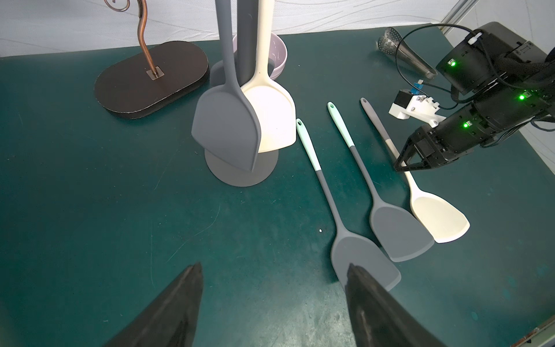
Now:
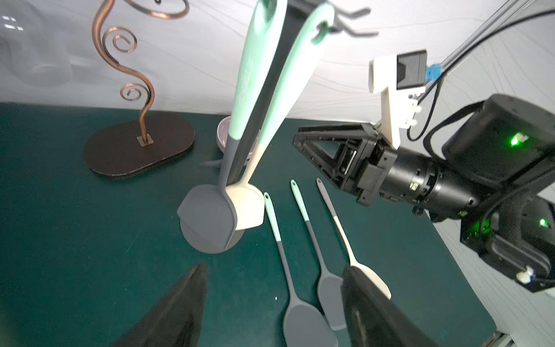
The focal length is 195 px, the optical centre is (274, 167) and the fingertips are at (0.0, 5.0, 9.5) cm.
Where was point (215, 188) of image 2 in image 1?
[225, 87]
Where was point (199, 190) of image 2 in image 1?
[207, 96]
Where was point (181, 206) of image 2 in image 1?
[194, 123]
